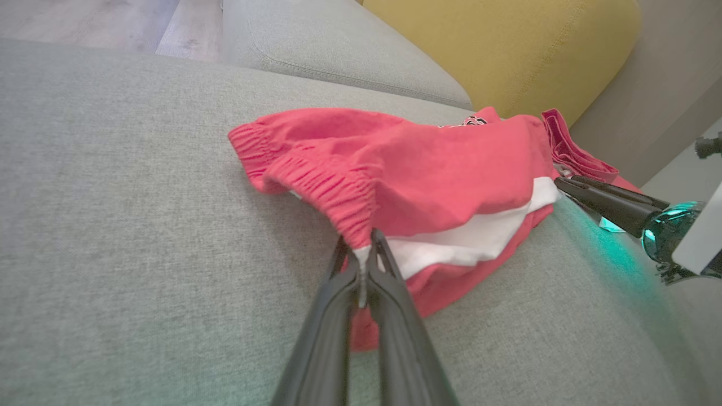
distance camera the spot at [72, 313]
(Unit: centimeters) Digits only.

9.7

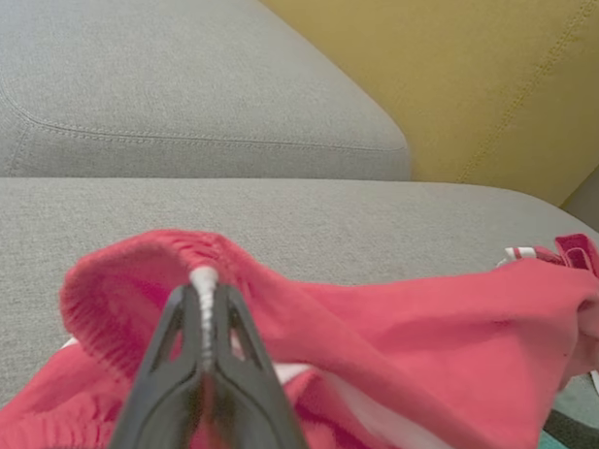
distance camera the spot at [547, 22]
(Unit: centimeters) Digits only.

63.5

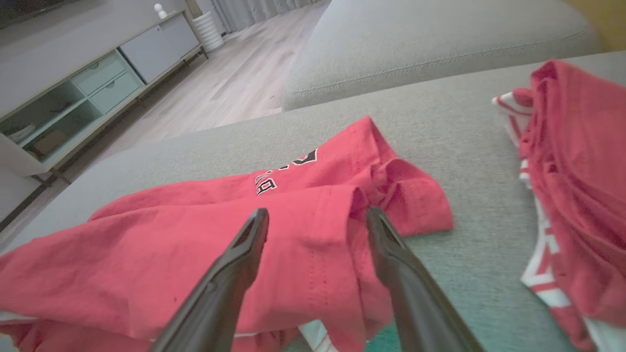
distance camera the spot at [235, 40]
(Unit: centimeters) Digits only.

284.9

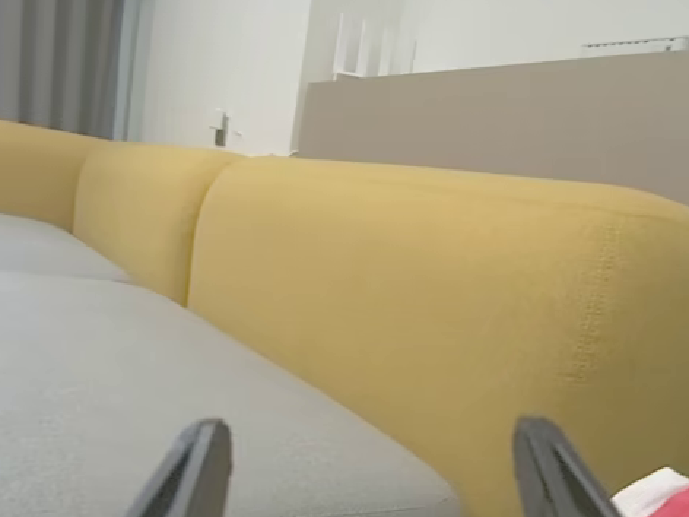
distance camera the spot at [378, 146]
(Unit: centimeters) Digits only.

161.6

